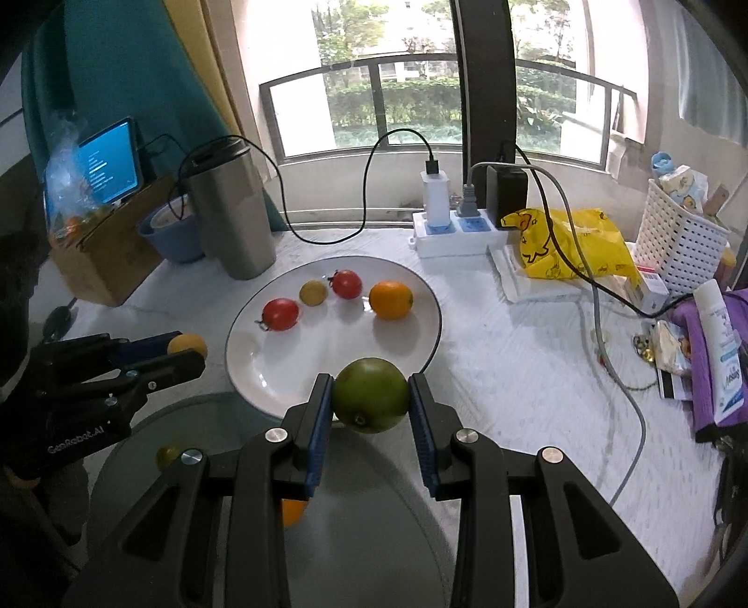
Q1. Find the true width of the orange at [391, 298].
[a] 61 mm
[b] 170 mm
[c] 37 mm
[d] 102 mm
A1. c

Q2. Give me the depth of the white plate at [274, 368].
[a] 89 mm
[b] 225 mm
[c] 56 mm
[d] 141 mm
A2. b

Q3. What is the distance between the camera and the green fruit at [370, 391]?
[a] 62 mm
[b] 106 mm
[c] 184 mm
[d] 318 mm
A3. b

